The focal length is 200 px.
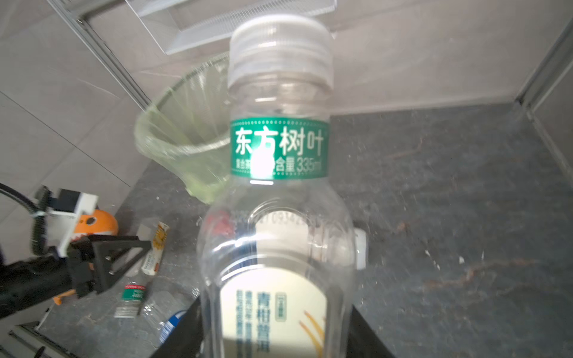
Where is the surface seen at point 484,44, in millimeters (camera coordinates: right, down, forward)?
(462, -279, 445)

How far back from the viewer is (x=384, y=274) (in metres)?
0.368

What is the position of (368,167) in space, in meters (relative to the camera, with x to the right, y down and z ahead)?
(0.228, -0.028, 0.499)

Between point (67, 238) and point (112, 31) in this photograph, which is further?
point (112, 31)

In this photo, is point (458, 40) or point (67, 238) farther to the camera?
point (458, 40)

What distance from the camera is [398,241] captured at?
0.391m

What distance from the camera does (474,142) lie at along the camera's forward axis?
0.459 metres

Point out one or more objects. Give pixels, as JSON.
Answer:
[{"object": "clear bottle", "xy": [279, 186]}]

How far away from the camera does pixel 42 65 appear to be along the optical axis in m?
0.552

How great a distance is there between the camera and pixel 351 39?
49.3cm

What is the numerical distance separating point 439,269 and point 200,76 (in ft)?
1.819

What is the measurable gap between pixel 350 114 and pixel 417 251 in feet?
1.293

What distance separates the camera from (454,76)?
50.4cm

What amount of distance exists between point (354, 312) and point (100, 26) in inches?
36.45

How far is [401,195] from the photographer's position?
17.22 inches

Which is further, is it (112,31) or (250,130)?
(112,31)

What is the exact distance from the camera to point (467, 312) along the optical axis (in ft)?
1.024

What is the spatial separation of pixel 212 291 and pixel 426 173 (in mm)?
528
